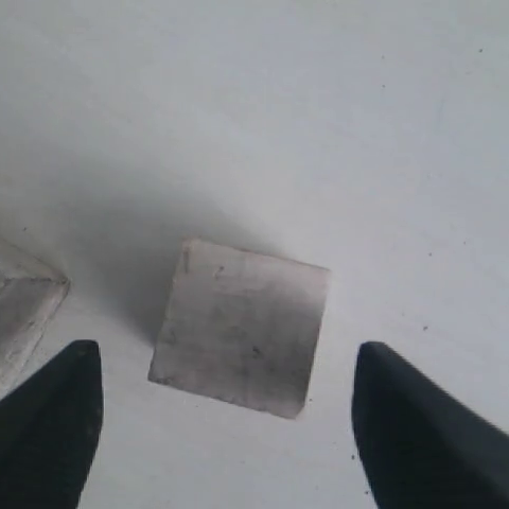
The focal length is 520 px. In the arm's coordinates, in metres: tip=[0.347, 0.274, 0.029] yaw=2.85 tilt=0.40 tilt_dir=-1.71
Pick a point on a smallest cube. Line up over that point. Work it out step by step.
Smallest cube: at (243, 318)
Spot straight below the gripper: (234, 369)
Offset right in the picture ≈ 0.002 m
Offset up in the picture ≈ 0.013 m
Picture right, in the arm's axes = (cos(yaw), sin(yaw)) = (cos(2.85), sin(2.85)) = (-0.958, 0.287)
Picture up, in the arm's axes = (-sin(yaw), cos(yaw)) = (-0.287, -0.958)
Move = offset right × picture right + offset up × picture up = 0.002 × (-0.958, 0.287) + 0.013 × (-0.287, -0.958) = (-0.006, -0.012) m
Goal = tip + move = (0.347, 0.274) + (-0.006, -0.012) = (0.341, 0.262) m
Distance to move = √((-0.006)² + (-0.012)²) = 0.013 m
Lined up before moving (within 0.02 m)? 0.013 < 0.02, so yes
